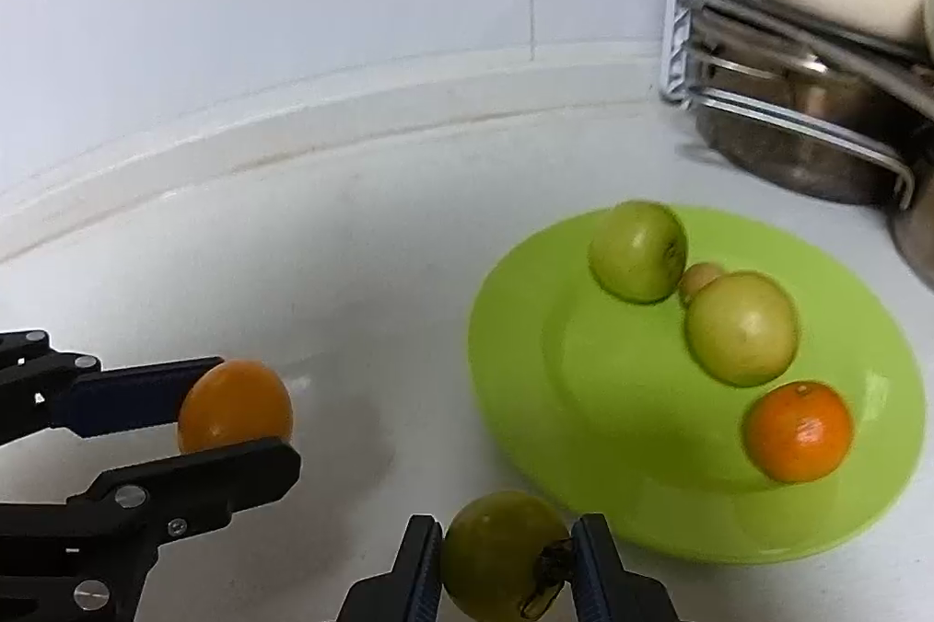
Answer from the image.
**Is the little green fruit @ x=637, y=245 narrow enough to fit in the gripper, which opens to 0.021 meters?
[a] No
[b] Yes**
a

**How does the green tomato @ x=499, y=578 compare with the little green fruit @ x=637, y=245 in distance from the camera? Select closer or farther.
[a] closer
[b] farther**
a

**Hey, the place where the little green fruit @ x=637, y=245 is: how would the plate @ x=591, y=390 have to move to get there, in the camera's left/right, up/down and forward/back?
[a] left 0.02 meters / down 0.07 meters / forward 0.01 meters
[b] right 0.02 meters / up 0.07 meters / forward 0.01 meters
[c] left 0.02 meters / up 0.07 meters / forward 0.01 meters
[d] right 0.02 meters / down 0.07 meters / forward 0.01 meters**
b

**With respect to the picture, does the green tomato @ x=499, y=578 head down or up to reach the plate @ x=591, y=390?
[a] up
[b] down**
a

